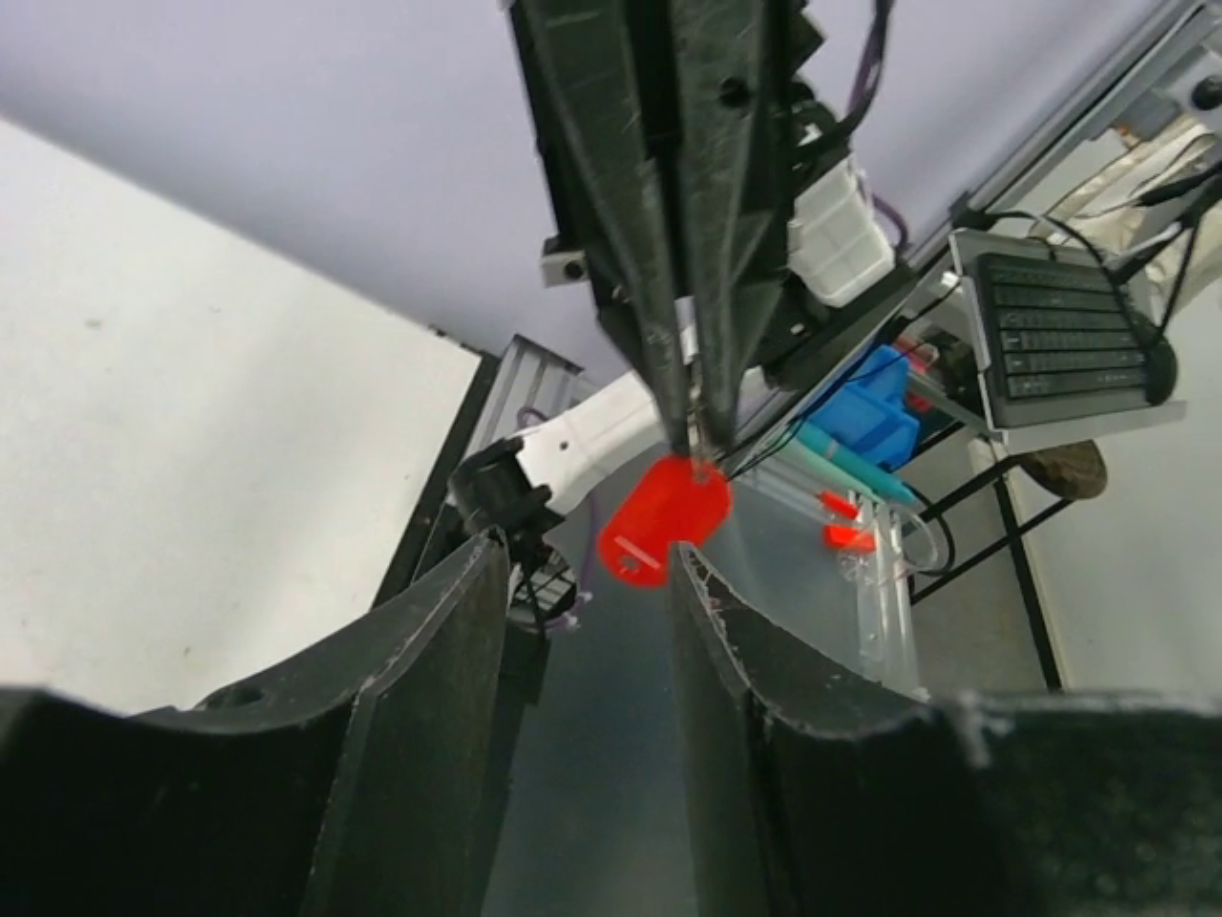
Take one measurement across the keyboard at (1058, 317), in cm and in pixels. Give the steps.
Actual size: about 14.3 cm
Edges: (1052, 262), (1070, 418)
Apparent size = sqrt((1070 - 1052)^2 + (418 - 262)^2) = 157 px
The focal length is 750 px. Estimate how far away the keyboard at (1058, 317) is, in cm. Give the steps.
Depth = focal length * actual size / apparent size = 750 * 14.3 / 157 = 68.3 cm
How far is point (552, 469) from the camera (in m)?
0.574
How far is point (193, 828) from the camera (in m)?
0.047
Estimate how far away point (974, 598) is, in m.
2.399
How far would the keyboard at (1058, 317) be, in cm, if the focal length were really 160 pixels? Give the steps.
Depth = focal length * actual size / apparent size = 160 * 14.3 / 157 = 14.6 cm
